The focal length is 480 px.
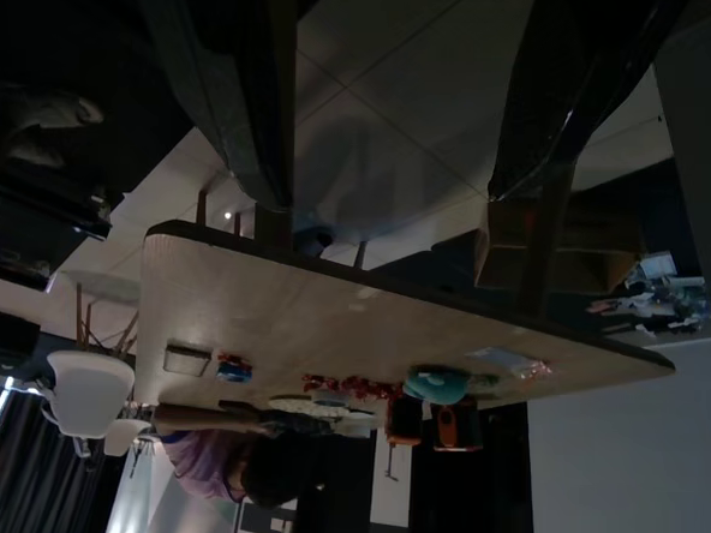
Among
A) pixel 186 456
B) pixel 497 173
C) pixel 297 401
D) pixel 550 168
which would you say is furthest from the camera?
pixel 186 456

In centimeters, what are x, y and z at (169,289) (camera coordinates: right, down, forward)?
(-20.1, 2.5, 51.7)

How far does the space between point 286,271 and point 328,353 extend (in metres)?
0.286

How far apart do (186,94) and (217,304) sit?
0.499m

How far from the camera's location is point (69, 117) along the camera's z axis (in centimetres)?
132.2

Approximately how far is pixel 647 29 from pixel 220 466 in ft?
4.979

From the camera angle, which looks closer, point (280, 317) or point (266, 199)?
point (266, 199)

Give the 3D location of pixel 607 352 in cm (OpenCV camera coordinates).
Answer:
(33.3, 11.3, 63.1)

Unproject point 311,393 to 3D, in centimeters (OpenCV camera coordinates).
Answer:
(-9.0, 26.0, 98.4)

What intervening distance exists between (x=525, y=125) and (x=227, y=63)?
0.182ft

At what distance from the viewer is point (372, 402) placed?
40.78 inches

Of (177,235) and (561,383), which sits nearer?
(177,235)

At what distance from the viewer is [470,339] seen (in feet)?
1.972

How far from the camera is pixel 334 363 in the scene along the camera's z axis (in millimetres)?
759

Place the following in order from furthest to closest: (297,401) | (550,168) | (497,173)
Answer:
(297,401), (497,173), (550,168)

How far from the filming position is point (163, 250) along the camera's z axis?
42.2 centimetres

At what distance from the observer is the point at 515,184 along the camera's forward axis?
98 mm

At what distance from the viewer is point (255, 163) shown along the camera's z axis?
3.32 inches

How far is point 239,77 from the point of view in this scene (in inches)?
2.69

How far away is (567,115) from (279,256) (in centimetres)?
37.7

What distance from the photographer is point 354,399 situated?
3.254 ft

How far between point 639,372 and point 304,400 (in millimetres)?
651

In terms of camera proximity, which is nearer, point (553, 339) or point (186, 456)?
point (553, 339)
